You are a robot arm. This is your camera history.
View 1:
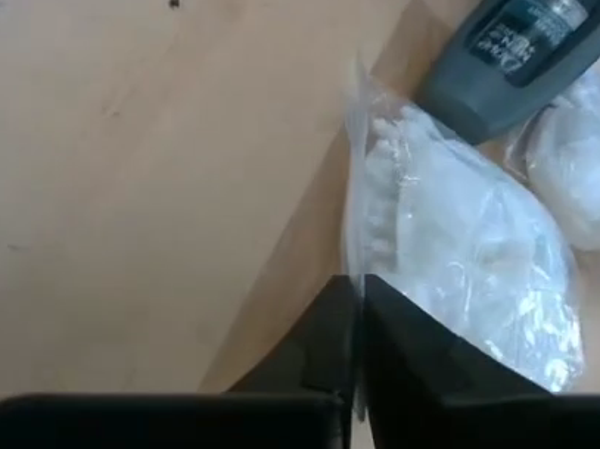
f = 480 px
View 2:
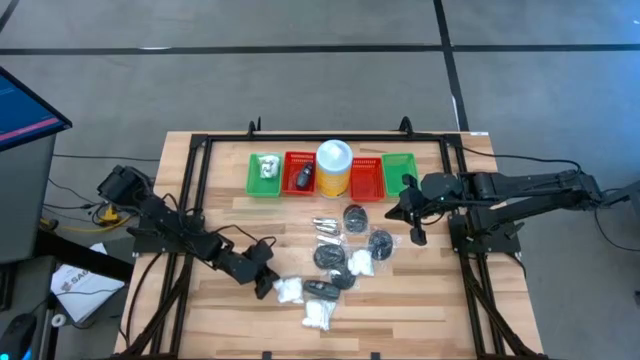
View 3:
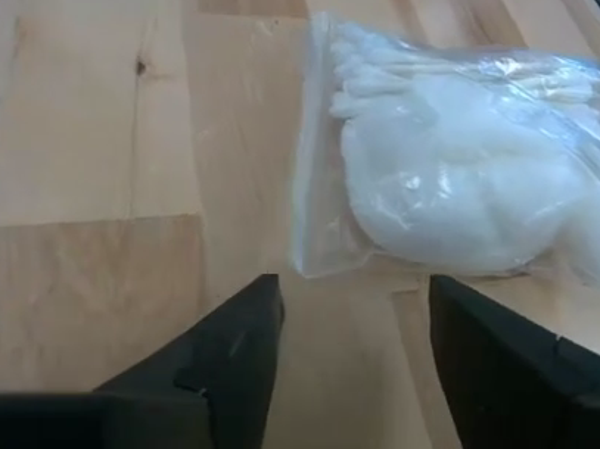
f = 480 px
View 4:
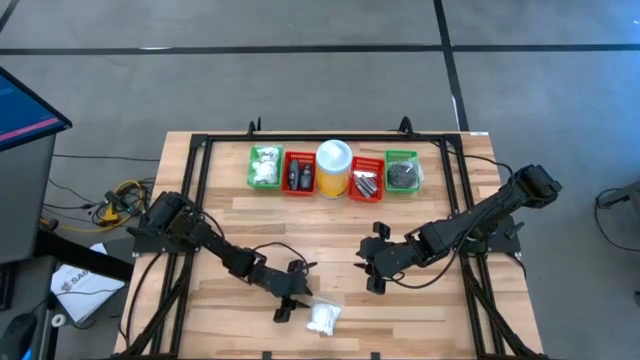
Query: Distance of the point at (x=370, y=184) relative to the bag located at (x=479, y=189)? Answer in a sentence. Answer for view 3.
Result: Measured in 3D, the distance from the bag located at (x=479, y=189) to the point at (x=370, y=184) is 2.4 cm.
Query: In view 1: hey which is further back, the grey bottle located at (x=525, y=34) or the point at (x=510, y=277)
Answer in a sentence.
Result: Looking at the grey bottle located at (x=525, y=34) and the point at (x=510, y=277), the one further back is the grey bottle located at (x=525, y=34).
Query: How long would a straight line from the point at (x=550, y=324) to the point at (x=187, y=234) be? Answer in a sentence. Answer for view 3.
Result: The Euclidean distance from the point at (x=550, y=324) to the point at (x=187, y=234) measures 9.8 cm.
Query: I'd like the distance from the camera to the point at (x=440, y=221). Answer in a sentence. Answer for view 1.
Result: The point at (x=440, y=221) appears at a camera distance of 12.5 cm.
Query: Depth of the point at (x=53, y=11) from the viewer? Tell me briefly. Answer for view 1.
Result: The point at (x=53, y=11) sits 10.8 cm from the camera.
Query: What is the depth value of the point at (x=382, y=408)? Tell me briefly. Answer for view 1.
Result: The point at (x=382, y=408) sits 8.2 cm from the camera.
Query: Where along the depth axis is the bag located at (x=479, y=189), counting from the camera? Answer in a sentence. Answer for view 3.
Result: The distance from the camera to the bag located at (x=479, y=189) is 10.4 cm.
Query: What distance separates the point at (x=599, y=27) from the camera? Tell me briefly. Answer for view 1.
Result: The scene depth at the point at (x=599, y=27) is 15.9 cm.
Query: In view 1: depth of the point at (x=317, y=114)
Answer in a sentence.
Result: Measured from the camera, the point at (x=317, y=114) is 14.1 cm away.
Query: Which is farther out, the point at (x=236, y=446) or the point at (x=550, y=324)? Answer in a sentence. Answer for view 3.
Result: Given the point at (x=236, y=446) and the point at (x=550, y=324), the farther one from the lens is the point at (x=550, y=324).
